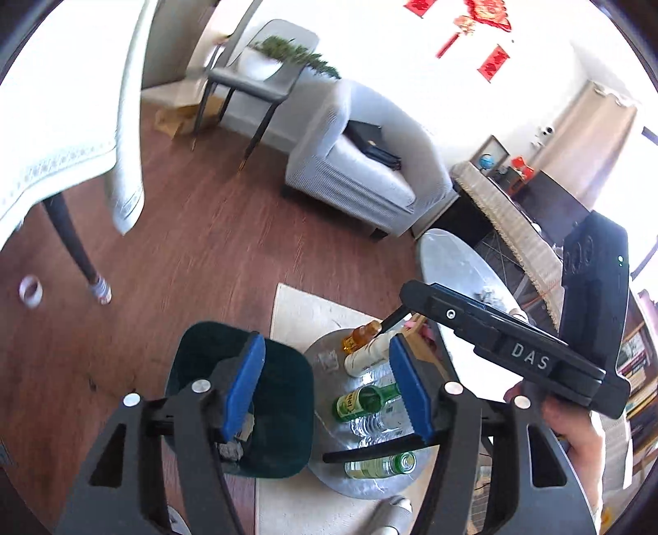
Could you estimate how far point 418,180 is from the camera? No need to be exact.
46 inches.

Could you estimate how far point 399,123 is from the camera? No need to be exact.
50 inches.

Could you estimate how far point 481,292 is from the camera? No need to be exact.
14 inches.

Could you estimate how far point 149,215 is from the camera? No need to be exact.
28 inches.

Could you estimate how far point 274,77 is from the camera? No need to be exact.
42 inches.

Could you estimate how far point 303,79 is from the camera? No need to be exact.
46 inches.

